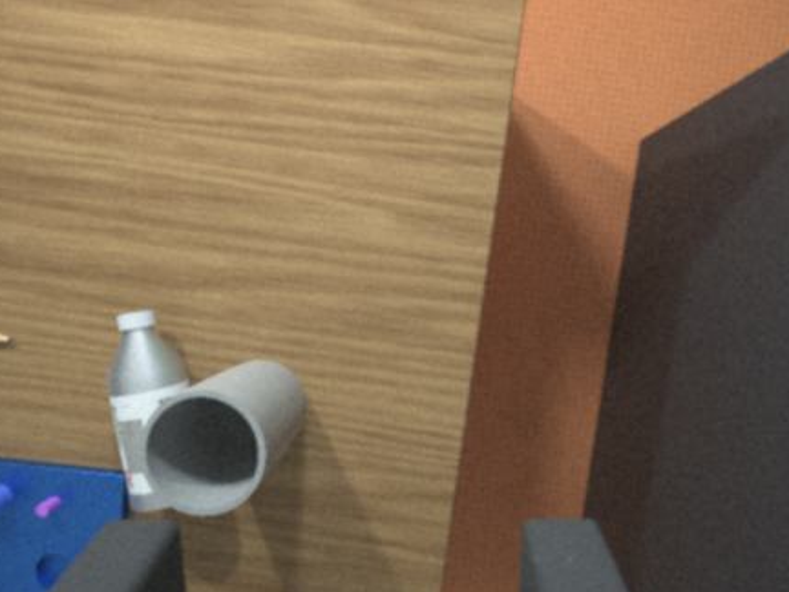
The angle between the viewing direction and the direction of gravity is 5 deg.
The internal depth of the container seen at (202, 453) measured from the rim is 14cm.
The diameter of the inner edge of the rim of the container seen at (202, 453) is 8cm.
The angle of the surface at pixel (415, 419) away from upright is 90 deg.
